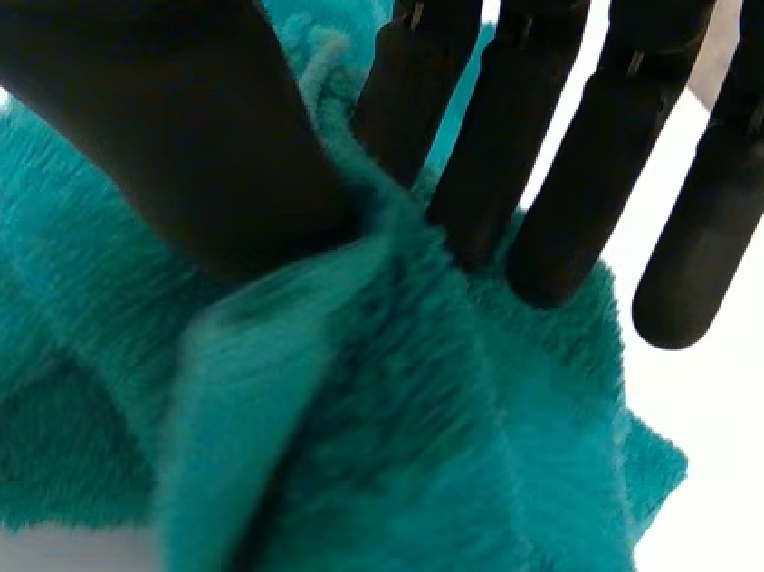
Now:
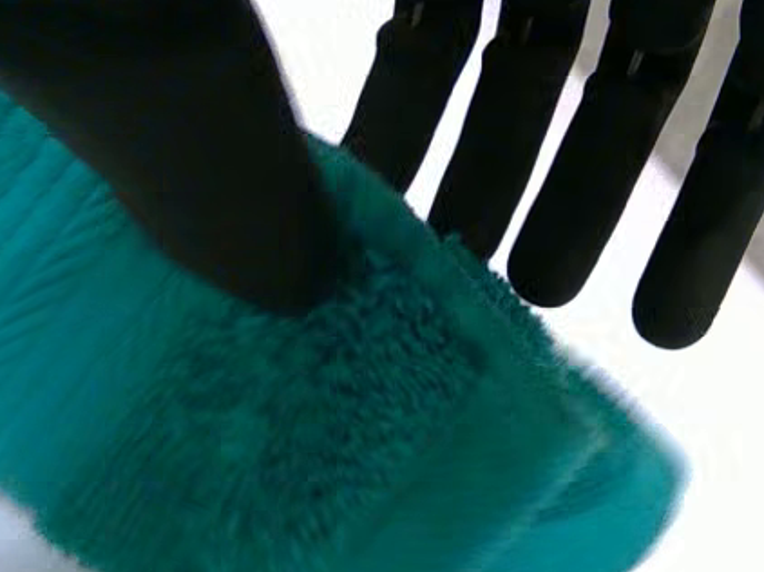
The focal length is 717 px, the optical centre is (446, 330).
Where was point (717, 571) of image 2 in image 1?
[735, 444]
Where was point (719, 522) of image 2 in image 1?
[735, 405]
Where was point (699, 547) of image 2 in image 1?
[721, 426]
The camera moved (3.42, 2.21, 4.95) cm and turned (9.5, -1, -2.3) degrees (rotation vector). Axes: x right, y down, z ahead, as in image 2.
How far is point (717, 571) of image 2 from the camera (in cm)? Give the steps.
Same point in image 1: (735, 444)
Lens distortion: small
Corrected for the turn = (735, 444) rotated by (-9.5, 1, 2.3) degrees = (755, 584)
Shift in x = 755 - 717 = 38 px
Pixels from centre = 755 - 446 = 309 px
Depth = (focal length * move right - pixels from centre * move ahead) / shift = (717 * 3.42 - 309 * 4.95) / 38 = (2452.14 - 1529.55) / 38 = 922.59 / 38 = 24.3 cm
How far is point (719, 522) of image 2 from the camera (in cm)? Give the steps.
Same point in image 1: (735, 405)
Lens distortion: small
Corrected for the turn = (735, 405) rotated by (-9.5, 1, 2.3) degrees = (754, 542)
Shift in x = 754 - 719 = 35 px
Pixels from centre = 754 - 446 = 308 px
Depth = (focal length * move right - pixels from centre * move ahead) / shift = (717 * 3.42 - 308 * 4.95) / 35 = (2452.14 - 1524.6) / 35 = 927.54 / 35 = 26.5 cm
